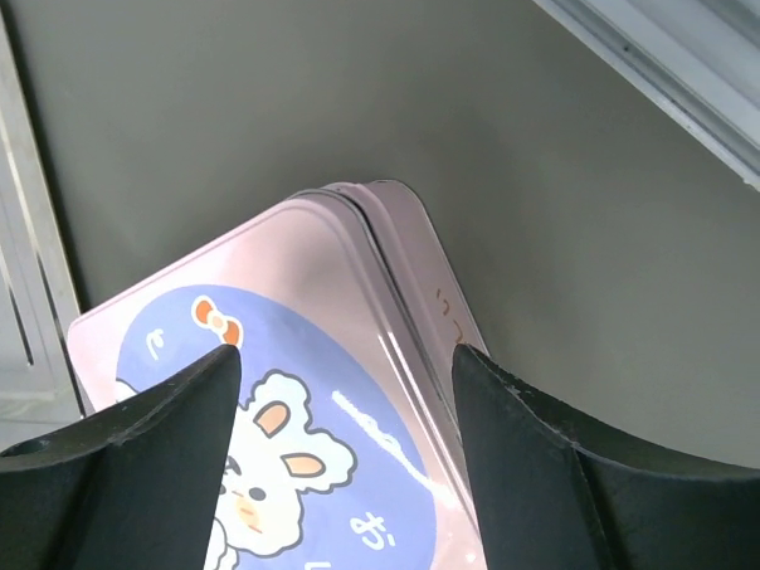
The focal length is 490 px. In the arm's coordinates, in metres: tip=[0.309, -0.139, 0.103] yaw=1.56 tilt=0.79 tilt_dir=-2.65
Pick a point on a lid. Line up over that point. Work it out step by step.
Lid: pixel (682, 40)
Where the gripper would land: (368, 338)
Gap right in the picture ≈ 0.087 m
Gap up in the picture ≈ 0.102 m
Picture right, in the arm's axes = (cos(yaw), sin(yaw)) = (cos(1.56), sin(1.56)) = (0.011, 1.000)
Picture up, in the arm's axes = (-sin(yaw), cos(yaw)) = (-1.000, 0.011)
Move = gap right × picture right + gap up × picture up = 0.087 × (0.011, 1.000) + 0.102 × (-1.000, 0.011) = (-0.101, 0.088) m
Target = tip + move = (0.309, -0.139) + (-0.101, 0.088) = (0.208, -0.051) m
Length of the move = √((-0.101)² + 0.088²) = 0.134 m
Lined up before the move (within 0.02 m)? 0.134 ≥ 0.02, so no
